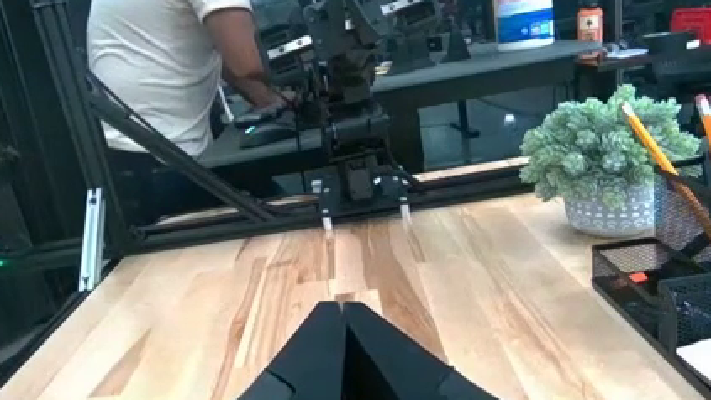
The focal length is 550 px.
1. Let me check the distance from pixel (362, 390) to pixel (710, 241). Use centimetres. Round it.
41 centimetres
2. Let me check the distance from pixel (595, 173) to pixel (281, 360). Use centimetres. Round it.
51 centimetres
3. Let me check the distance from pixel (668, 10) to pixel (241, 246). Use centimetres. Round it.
275 centimetres
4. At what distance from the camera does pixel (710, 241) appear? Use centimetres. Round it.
About 41 centimetres from the camera.
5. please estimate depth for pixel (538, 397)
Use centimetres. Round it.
It's about 36 centimetres away.
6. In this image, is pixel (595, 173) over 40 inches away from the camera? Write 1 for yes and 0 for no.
0
